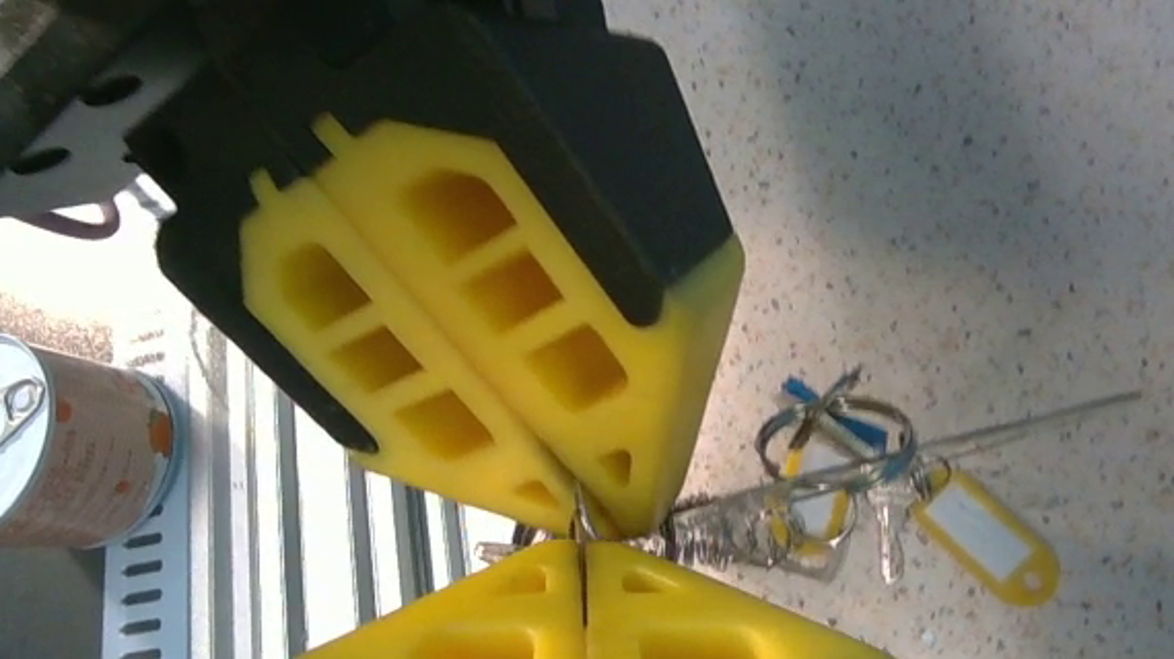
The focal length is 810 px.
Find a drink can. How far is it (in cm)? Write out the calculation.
Pixel: (27, 441)
Opposite edges: (45, 349), (45, 544)
Span in pixels = 544 - 349 = 195 px
Physical span: about 7.1 cm
Depth = focal length * physical span / span in pixels = 810 * 7.1 / 195 = 29.5 cm
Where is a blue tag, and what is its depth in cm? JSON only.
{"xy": [810, 394], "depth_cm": 27.9}
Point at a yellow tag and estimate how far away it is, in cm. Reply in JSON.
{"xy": [985, 534], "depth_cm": 25.3}
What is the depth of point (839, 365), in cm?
28.0
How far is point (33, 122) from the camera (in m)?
0.090
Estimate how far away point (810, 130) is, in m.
0.309
